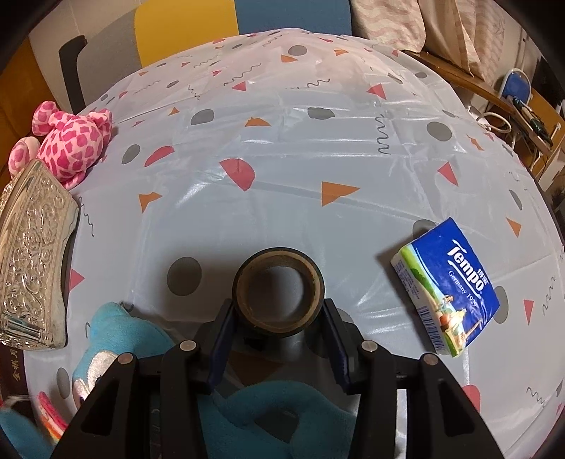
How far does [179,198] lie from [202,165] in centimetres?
3.9

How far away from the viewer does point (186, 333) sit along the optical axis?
0.391 ft

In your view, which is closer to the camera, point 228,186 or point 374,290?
point 374,290

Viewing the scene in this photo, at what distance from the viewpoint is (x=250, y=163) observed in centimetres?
17.6

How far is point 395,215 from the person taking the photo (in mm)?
144

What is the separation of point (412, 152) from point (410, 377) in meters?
0.196

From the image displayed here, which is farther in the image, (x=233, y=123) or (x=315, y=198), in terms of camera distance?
(x=233, y=123)

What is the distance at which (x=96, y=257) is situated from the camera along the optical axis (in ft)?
0.490

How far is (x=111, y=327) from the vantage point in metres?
0.089

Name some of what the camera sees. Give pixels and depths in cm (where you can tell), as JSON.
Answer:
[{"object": "pink spotted plush", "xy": [71, 141]}, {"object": "blue Tempo tissue pack", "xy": [448, 290], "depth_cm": 9.1}, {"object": "brown cardboard core", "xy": [279, 290], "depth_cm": 12.8}]

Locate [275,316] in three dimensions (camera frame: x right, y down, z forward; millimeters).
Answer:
(-1, 41, 121)

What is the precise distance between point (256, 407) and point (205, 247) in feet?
0.349

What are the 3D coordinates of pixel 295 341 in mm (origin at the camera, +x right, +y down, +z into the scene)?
(10, 54, 114)

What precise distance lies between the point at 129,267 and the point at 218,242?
0.078 m

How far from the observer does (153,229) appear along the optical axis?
0.156m

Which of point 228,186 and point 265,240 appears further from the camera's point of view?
point 228,186

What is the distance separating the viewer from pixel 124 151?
217mm

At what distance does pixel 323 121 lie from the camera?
19.5 centimetres
